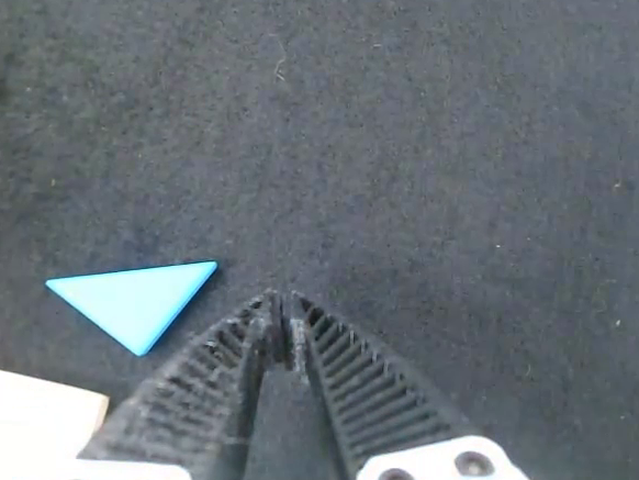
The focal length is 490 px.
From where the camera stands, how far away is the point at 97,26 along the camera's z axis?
0.17 metres

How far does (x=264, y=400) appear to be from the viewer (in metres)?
0.15

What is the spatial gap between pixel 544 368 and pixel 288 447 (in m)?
0.09

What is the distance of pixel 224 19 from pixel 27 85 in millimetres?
66

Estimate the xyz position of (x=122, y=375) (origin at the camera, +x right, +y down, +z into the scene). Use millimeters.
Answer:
(-58, 40, 148)

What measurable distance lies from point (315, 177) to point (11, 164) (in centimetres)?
9.3

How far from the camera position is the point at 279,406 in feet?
0.49

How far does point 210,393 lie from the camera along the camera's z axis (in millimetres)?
93

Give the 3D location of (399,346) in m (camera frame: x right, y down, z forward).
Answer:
(0.026, 0.034, 0.158)

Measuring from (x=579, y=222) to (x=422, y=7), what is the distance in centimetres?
9.5

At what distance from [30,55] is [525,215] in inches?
6.74

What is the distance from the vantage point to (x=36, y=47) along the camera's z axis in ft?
0.53

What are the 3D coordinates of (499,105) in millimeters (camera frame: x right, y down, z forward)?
(64, -48, 176)

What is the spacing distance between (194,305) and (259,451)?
4.8cm

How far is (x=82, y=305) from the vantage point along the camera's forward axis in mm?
144

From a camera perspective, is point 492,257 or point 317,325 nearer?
point 317,325

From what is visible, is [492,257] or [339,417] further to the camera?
[492,257]

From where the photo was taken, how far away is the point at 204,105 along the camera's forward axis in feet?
0.54

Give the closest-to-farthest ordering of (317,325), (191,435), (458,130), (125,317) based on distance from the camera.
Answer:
(191,435) < (317,325) < (125,317) < (458,130)

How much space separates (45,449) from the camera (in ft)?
0.46

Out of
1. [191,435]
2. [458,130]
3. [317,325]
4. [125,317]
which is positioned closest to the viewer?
[191,435]

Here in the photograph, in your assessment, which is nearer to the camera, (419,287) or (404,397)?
(404,397)

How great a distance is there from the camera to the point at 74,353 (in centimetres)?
14.8
